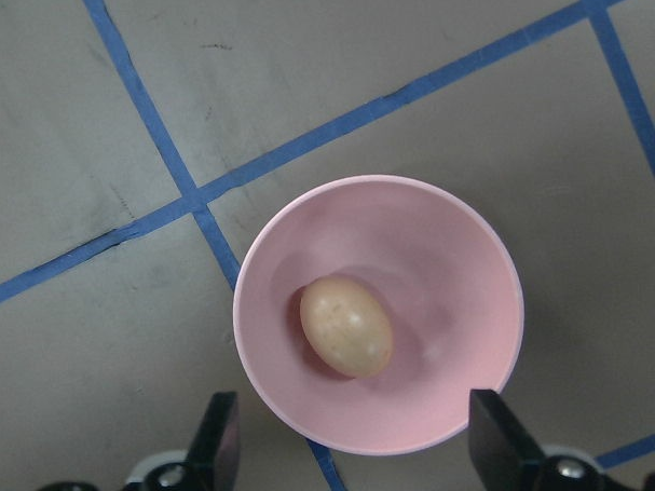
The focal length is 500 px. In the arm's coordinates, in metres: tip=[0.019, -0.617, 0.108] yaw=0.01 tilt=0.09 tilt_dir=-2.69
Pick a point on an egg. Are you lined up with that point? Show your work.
Egg: pixel (346, 326)
Where the gripper would land: (352, 325)
Error right in the picture ~ -0.003 m
Error up in the picture ~ 0.000 m
Picture right, in the arm's axes = (cos(yaw), sin(yaw)) = (cos(0.01), sin(0.01)) = (1.000, 0.010)
Picture up, in the arm's axes = (-sin(yaw), cos(yaw)) = (-0.010, 1.000)
Move = error right * picture right + error up * picture up = -0.003 * (1.000, 0.010) + 0.000 * (-0.010, 1.000) = (-0.003, 0.000) m
New position = tip + move = (0.019, -0.617) + (-0.003, 0.000) = (0.016, -0.617) m
Distance to move = sqrt((-0.003)**2 + 0.000**2) = 0.003 m
Lined up (within 0.02 m)? 0.003 < 0.02, so yes
